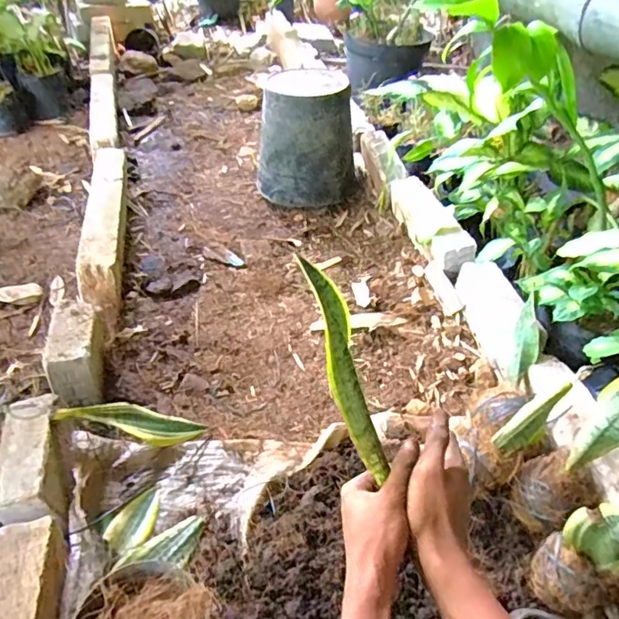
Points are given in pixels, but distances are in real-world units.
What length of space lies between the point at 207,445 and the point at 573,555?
58.4 centimetres

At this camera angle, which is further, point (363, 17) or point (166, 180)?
point (363, 17)

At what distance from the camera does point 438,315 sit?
3.915ft

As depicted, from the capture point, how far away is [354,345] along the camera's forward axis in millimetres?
1152

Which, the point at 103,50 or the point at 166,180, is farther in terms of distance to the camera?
the point at 103,50

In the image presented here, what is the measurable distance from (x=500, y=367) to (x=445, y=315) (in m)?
0.20

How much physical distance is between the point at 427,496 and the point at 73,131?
191.1 cm

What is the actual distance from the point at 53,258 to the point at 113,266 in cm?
33.0

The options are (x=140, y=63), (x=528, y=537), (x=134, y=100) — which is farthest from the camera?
(x=140, y=63)

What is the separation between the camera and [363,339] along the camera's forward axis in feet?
3.81

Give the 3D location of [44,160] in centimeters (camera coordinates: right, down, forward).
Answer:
(-90.0, -50.6, 178.7)

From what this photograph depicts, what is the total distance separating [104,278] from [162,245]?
33.5 centimetres

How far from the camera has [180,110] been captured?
208.6 cm

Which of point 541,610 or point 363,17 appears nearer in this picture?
point 541,610

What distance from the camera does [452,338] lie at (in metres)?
1.14

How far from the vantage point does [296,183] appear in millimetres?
1543

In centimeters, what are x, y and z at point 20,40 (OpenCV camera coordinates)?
(-103.7, -96.7, 188.7)

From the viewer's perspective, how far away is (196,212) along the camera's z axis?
1549 millimetres

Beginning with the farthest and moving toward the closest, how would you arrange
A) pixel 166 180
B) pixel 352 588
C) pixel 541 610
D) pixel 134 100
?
1. pixel 134 100
2. pixel 166 180
3. pixel 541 610
4. pixel 352 588

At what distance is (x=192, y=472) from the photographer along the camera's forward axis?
897mm

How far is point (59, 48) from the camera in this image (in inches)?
82.58

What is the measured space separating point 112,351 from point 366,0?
1.85 metres

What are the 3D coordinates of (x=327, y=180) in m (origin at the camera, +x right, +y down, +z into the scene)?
(0.052, -0.380, 1.552)
